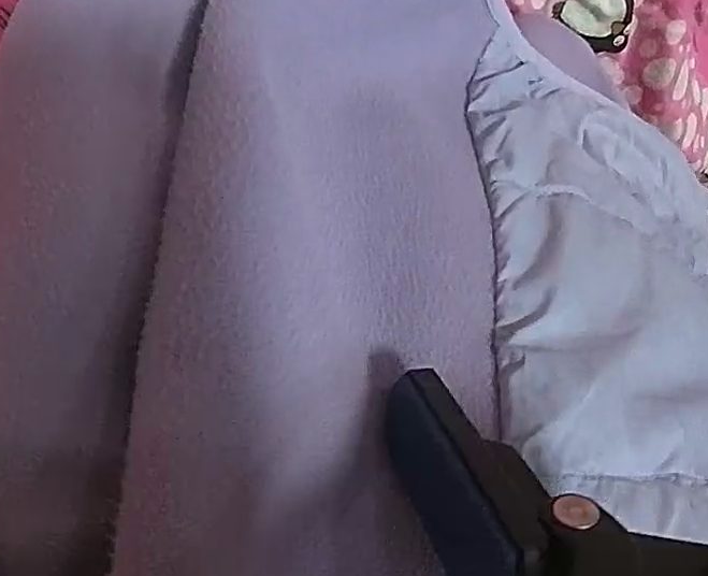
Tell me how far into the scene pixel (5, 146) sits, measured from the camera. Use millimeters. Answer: Approximately 91 millimeters.
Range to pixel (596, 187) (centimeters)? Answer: The camera is 18.2 centimeters from pixel (596, 187).
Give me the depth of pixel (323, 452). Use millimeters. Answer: Somewhere near 100 millimeters.
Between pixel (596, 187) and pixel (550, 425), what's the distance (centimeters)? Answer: Roughly 8.5 centimeters in a straight line.
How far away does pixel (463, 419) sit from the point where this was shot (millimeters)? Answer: About 102 millimeters from the camera.
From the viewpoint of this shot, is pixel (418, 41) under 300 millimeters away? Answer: Yes
